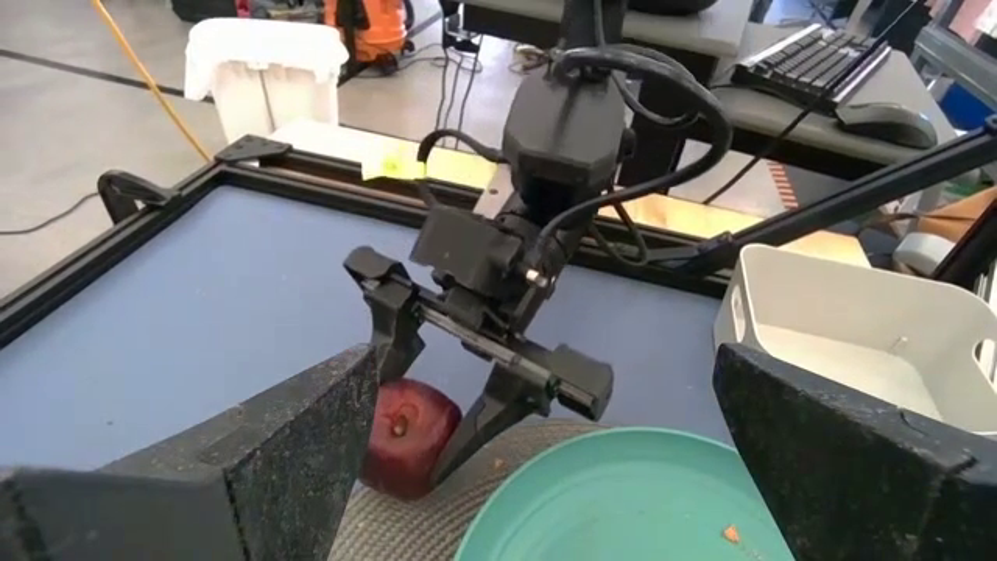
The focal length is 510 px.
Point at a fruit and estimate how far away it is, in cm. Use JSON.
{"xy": [416, 415], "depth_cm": 27.7}
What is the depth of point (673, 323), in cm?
45.6
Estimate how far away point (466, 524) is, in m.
0.300
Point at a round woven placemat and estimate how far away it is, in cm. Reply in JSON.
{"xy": [393, 530], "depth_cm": 29.4}
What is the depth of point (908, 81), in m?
0.842
